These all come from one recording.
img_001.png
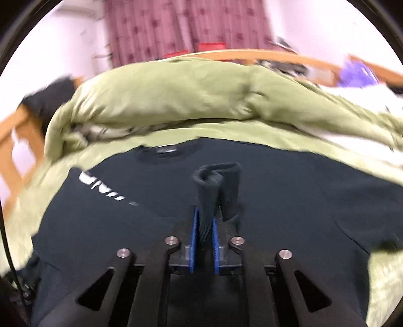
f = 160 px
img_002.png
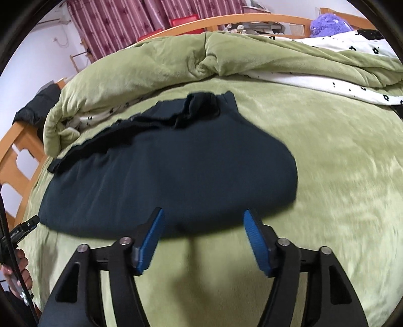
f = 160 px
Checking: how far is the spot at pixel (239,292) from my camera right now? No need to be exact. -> 108 millimetres.
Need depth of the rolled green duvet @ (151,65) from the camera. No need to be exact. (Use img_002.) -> 410 millimetres.
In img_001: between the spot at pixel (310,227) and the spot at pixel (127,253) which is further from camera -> The spot at pixel (310,227).
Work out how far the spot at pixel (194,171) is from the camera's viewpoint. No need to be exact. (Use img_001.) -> 283 millimetres.
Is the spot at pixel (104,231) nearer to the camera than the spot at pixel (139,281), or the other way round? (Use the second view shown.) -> The spot at pixel (139,281).
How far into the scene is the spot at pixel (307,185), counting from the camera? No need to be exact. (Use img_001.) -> 212 millimetres.
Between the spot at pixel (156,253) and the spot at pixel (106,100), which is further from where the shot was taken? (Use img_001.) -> The spot at pixel (106,100).
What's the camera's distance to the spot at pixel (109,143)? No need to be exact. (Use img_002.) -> 246 millimetres.
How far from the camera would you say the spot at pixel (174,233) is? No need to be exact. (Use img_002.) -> 158 millimetres.
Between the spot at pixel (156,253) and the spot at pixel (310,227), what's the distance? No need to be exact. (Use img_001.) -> 187 millimetres.
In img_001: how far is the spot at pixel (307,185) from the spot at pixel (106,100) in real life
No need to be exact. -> 571 millimetres.
